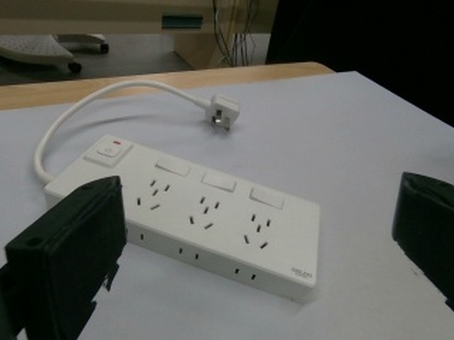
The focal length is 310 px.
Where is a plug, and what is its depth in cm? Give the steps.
Position in the image: (222, 111)
Edges: (216, 125), (229, 98)
Size in the image = √((229 - 216)² + (125 - 98)²) = 30 px
Physical size ≈ 3.5 cm
Depth = focal length × physical size / size in the image = 310 × 3.5 / 30 = 36.2 cm
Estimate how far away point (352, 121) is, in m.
0.470
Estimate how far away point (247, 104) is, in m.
0.447
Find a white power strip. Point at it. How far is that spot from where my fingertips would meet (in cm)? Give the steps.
Where the fingertips would meet: pixel (253, 190), depth ≈ 11.4 cm
White power strip: pixel (230, 225), depth ≈ 23.9 cm
Ahead = object depth - fingertip depth = 23.9 - 11.4 = 12.5 cm
Right of the fingertips ≈ -0.7 cm
Down from the fingertips ≈ 3.6 cm
Distance = √(ahead² + right² + down²) = √(12.5² + (-0.7)² + 3.6²) = 13.0 cm
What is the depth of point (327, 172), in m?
0.359
